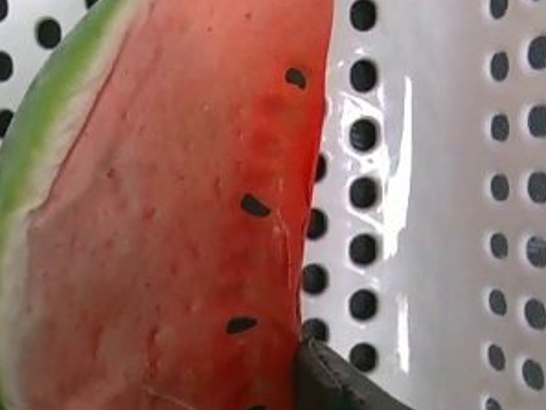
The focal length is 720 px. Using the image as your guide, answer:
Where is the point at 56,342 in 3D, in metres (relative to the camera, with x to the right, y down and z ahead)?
(-0.033, 0.021, 0.106)

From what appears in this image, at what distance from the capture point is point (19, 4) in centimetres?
14.4

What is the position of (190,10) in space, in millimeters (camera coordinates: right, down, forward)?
(-13, -30, 114)

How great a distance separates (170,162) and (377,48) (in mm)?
59

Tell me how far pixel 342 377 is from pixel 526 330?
0.039 metres

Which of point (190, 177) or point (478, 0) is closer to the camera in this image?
point (190, 177)

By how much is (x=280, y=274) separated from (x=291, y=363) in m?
0.016

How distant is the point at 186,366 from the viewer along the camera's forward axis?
0.381 feet

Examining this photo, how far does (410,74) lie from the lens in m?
0.152

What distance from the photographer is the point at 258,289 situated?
0.122 m

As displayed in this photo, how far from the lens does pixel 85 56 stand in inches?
4.26

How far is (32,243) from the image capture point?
0.340ft

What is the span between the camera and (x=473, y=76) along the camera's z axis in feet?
0.485

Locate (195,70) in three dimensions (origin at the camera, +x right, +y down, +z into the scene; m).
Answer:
(-0.012, -0.021, 0.114)

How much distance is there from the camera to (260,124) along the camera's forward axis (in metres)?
0.120

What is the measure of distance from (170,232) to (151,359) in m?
0.021

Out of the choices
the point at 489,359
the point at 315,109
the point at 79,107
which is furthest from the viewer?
the point at 489,359

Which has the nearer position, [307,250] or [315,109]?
[315,109]

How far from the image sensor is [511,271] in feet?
0.461

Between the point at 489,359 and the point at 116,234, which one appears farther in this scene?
the point at 489,359

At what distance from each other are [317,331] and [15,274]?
0.240 ft

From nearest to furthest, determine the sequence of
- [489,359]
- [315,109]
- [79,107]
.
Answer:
[79,107], [315,109], [489,359]

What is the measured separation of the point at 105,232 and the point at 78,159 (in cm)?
1.2
